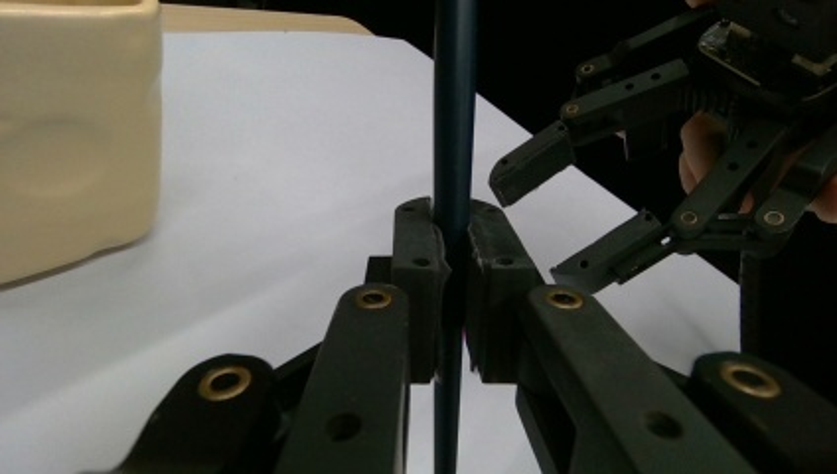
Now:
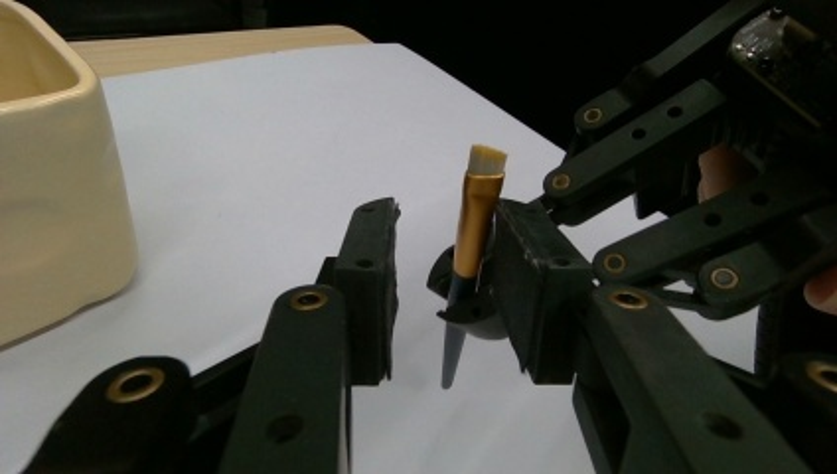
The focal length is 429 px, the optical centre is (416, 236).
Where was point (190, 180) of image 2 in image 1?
[203, 142]
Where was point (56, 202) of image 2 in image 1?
[101, 126]
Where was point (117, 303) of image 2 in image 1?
[132, 252]
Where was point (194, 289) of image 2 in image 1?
[211, 246]
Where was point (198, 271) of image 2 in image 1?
[215, 229]
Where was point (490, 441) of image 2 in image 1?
[506, 411]
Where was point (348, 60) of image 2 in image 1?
[353, 47]
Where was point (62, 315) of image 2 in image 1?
[79, 256]
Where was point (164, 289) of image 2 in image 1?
[181, 243]
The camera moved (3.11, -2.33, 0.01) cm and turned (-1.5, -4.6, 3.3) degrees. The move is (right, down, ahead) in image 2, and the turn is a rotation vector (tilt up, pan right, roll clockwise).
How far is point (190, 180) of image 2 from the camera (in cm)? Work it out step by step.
In image 1: (203, 142)
Lens distortion: small
Without the rotation = (203, 142) rotated by (1.5, 4.6, -3.3) degrees = (238, 145)
Parallax in x = 238 - 190 = 48 px
Pixels from centre = 238 - 416 = -178 px
Depth = (focal length * move right - pixels from centre * move ahead) / parallax = (429 * 3.11 - (-178) * 0.01) / 48 = (1334.19 - (-1.78)) / 48 = 1335.97 / 48 = 27.8 cm
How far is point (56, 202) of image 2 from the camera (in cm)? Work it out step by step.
In image 1: (101, 126)
Lens distortion: small
Without the rotation = (101, 126) rotated by (1.5, 4.6, -3.3) degrees = (144, 137)
Parallax in x = 144 - 56 = 88 px
Pixels from centre = 144 - 416 = -272 px
Depth = (focal length * move right - pixels from centre * move ahead) / parallax = (429 * 3.11 - (-272) * 0.01) / 88 = (1334.19 - (-2.72)) / 88 = 1336.91 / 88 = 15.2 cm
